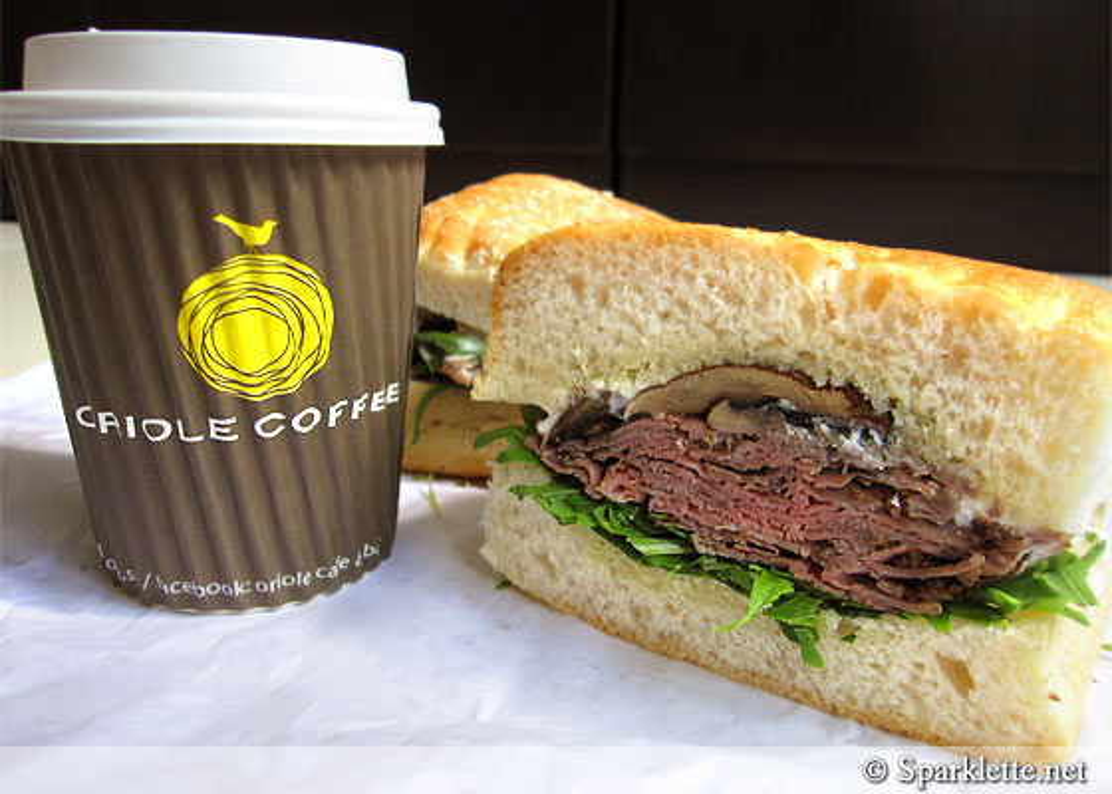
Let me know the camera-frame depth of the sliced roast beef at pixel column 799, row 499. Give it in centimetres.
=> 23.6 centimeters
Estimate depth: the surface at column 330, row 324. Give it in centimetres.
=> 23.8 centimeters
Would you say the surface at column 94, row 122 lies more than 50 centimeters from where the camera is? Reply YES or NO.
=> NO
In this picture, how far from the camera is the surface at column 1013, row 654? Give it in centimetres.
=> 22.2 centimeters
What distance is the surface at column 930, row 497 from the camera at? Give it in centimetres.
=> 22.5 centimeters
